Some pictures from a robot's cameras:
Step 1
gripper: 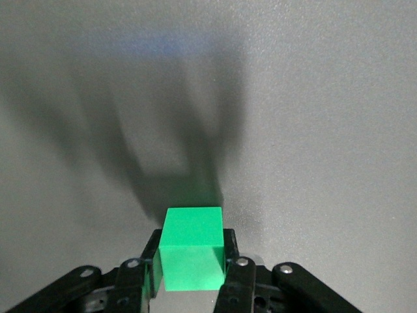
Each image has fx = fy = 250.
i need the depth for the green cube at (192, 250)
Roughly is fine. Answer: By my estimate, the green cube at (192, 250) is 13 cm from the camera.
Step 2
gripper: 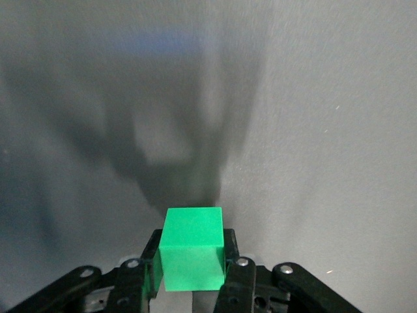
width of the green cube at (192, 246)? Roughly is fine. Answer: The real-world width of the green cube at (192, 246) is close to 3 cm.
